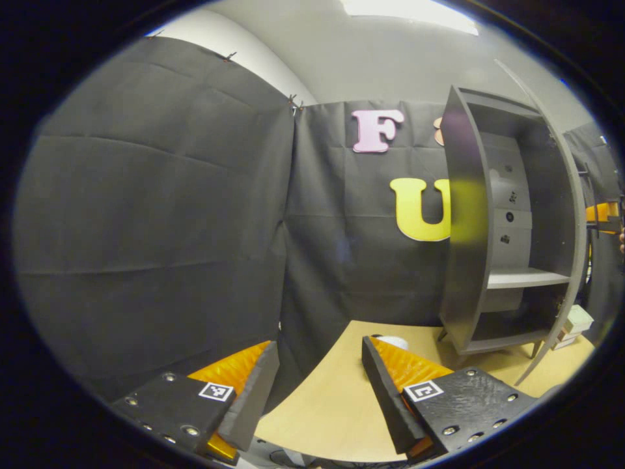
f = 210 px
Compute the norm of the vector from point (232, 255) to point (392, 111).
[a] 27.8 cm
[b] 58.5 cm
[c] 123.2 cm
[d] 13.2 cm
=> [c] 123.2 cm
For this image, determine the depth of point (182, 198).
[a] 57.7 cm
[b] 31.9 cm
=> [a] 57.7 cm
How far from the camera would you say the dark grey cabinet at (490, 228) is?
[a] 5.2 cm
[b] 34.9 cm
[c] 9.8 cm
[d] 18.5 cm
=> [b] 34.9 cm
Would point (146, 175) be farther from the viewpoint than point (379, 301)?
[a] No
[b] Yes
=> [a] No
